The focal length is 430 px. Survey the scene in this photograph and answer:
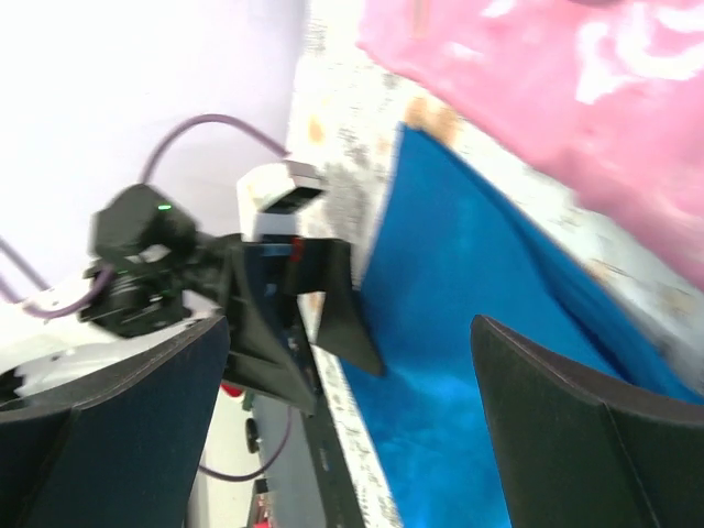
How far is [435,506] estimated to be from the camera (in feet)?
0.933

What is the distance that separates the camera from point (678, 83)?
5.31 inches

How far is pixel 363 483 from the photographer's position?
1.359 feet

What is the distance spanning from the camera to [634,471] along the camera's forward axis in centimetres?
6.2

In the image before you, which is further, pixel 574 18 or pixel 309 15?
pixel 309 15

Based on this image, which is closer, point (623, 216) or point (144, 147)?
point (623, 216)

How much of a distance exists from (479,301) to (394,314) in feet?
0.343

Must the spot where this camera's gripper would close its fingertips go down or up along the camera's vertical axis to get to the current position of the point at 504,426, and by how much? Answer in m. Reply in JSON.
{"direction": "down", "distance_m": 0.023}

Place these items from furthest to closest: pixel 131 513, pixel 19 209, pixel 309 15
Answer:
pixel 19 209, pixel 309 15, pixel 131 513

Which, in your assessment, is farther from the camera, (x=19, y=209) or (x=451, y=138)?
(x=19, y=209)

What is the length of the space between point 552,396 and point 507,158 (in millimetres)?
167

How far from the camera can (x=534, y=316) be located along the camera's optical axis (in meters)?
0.205

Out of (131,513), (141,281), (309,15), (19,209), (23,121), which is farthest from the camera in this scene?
(19,209)

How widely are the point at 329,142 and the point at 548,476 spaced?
456 millimetres

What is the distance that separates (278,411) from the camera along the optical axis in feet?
2.556

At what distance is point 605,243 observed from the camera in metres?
0.174

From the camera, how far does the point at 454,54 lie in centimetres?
25.5

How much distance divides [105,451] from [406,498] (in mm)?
290

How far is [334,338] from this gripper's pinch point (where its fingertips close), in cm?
24.0

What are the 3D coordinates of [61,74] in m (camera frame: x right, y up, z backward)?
(-0.400, 0.267, -0.587)

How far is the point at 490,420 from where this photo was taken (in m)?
0.128

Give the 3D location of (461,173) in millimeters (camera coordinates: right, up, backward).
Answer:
(65, 57, -257)

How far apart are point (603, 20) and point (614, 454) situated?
16.4 centimetres

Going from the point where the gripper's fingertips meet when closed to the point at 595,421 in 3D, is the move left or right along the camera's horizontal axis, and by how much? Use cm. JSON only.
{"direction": "right", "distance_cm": 4.2}

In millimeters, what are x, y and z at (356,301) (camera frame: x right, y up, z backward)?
(4, -29, -380)

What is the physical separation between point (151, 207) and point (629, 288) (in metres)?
0.301

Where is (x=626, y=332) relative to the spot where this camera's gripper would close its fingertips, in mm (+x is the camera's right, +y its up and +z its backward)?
(104, -5, -10)
